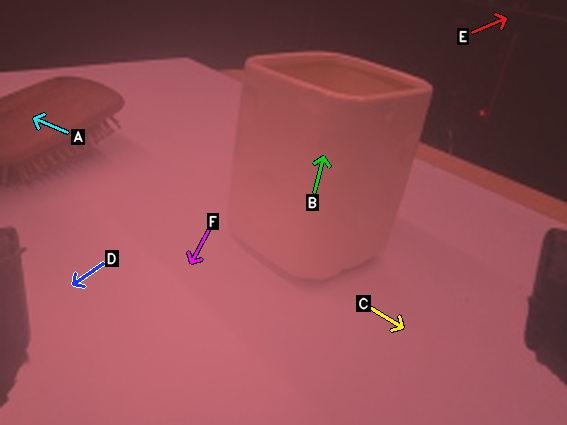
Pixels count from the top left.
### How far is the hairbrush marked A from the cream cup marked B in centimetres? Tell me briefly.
About 21.8 cm.

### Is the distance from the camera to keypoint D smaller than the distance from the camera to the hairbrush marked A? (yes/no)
Yes.

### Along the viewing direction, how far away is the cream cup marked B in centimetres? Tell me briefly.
Somewhere near 25.5 cm.

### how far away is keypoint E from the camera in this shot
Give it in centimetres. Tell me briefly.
Estimated at 110.4 cm.

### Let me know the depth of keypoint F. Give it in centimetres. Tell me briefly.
Around 29.9 cm.

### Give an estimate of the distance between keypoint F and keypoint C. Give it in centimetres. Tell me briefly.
roughly 12.0 cm

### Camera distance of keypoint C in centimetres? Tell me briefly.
Around 27.8 cm.

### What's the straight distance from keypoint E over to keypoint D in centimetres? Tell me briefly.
Roughly 109.6 cm.

